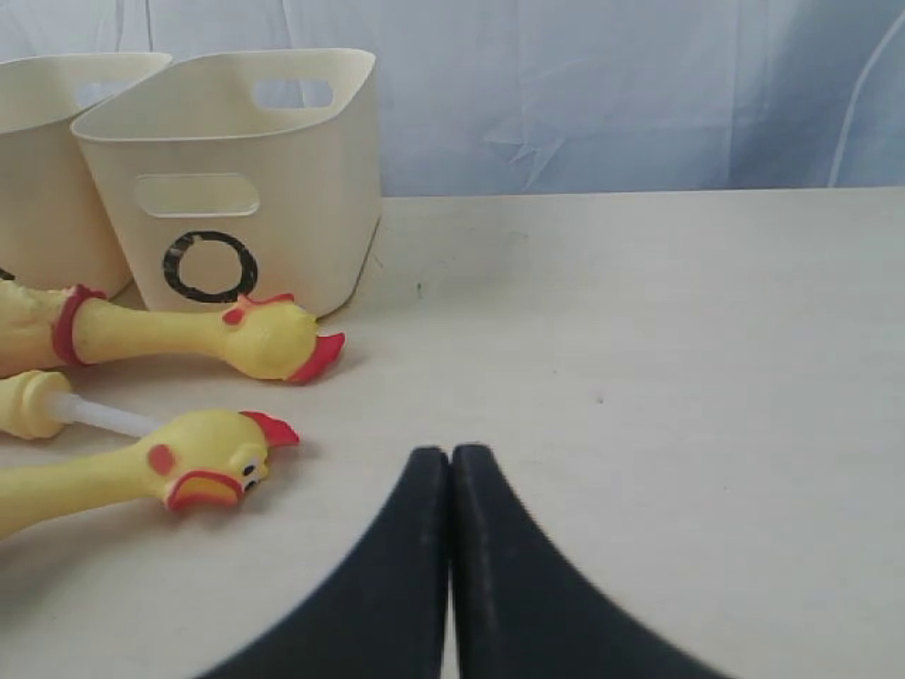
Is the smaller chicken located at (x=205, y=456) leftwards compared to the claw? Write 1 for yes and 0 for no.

1

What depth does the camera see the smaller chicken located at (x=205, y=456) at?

about 0.341 metres

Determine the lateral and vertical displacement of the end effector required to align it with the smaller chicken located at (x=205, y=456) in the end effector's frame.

left 0.116 metres; down 0.113 metres

